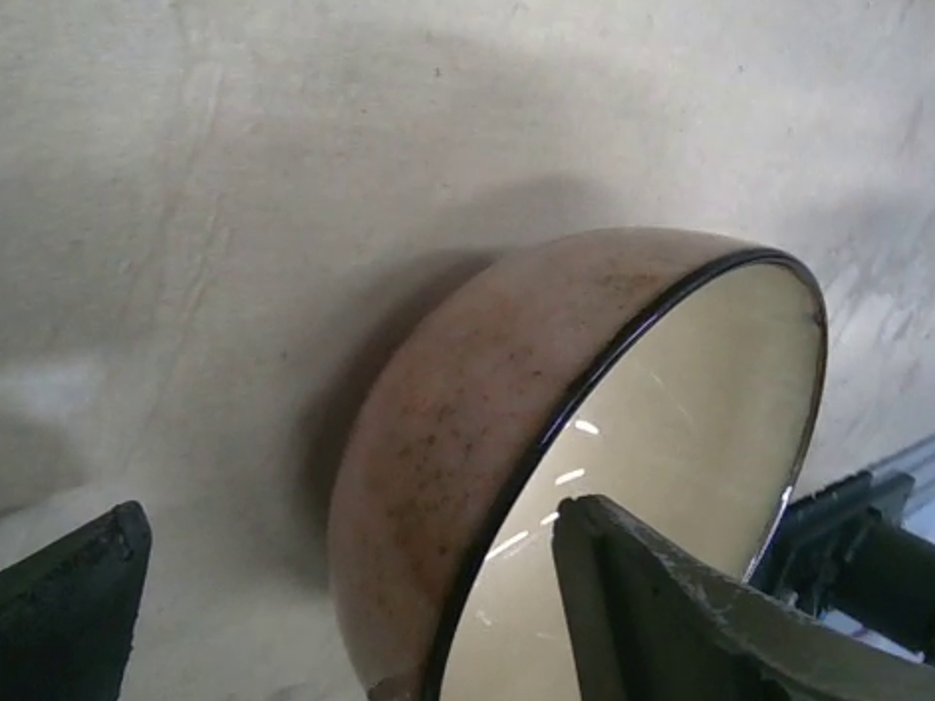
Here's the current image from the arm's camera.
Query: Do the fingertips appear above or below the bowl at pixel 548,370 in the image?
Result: below
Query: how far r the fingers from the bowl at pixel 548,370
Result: around 41 mm
